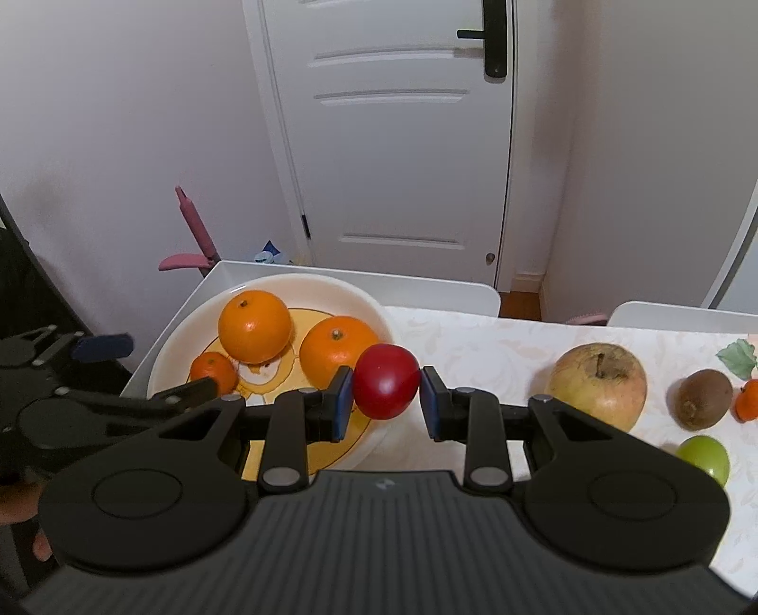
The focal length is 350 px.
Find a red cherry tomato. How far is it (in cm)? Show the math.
Pixel: (388, 376)
Opposite edges: (380, 419), (391, 344)
Size in the image = √((391 - 380)² + (419 - 344)²) = 76 px
Real size ≈ 3.1 cm
Distance = focal length · real size / size in the image = 350 · 3.1 / 76 = 14.3 cm
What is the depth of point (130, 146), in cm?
59.4
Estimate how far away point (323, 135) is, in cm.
112.1
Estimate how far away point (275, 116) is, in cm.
109.0
